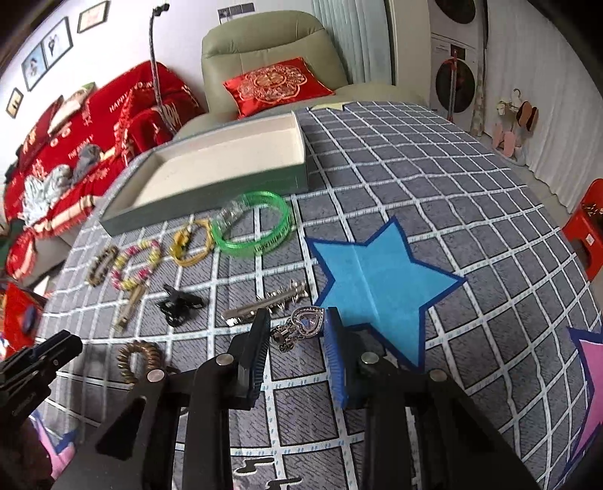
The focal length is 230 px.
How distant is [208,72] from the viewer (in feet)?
2.963

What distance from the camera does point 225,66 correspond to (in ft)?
2.900

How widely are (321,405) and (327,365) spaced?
0.026 meters

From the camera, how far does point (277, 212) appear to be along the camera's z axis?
0.225m

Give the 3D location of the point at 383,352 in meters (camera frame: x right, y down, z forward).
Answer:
(0.055, 0.059, 0.129)

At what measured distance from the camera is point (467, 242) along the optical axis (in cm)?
16.7

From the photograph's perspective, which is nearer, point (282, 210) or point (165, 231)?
point (282, 210)

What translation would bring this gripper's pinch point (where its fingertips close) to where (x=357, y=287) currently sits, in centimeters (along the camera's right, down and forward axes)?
(4.3, -1.5, 3.2)

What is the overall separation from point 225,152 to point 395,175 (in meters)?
0.261

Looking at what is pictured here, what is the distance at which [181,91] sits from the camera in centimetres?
108.3

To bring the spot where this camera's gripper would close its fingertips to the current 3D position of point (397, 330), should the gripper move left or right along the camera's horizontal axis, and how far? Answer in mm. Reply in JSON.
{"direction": "right", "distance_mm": 66}

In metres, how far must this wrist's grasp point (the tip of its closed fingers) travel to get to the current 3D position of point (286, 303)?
0.035

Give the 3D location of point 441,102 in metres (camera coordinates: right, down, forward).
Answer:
(1.100, -1.162, 1.186)

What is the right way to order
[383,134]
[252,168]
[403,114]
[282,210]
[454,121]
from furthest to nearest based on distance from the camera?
[454,121]
[403,114]
[383,134]
[252,168]
[282,210]

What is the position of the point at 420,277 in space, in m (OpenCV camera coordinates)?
(0.094, 0.015, 0.157)

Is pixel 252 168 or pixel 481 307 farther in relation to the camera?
pixel 252 168

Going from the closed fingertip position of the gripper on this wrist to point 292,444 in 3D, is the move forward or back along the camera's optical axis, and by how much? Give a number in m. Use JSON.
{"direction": "back", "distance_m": 0.028}

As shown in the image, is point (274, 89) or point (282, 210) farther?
point (274, 89)

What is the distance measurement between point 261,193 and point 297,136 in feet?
0.561

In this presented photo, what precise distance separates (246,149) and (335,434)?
0.366 metres

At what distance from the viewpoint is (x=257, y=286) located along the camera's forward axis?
17.5cm

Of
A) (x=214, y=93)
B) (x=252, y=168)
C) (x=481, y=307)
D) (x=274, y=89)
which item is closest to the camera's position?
(x=481, y=307)

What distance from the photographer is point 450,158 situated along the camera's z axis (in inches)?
9.96

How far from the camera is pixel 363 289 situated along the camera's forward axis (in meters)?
0.159

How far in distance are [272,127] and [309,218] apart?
24.7 cm

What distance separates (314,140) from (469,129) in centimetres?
215.5

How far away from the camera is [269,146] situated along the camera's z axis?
1.061ft
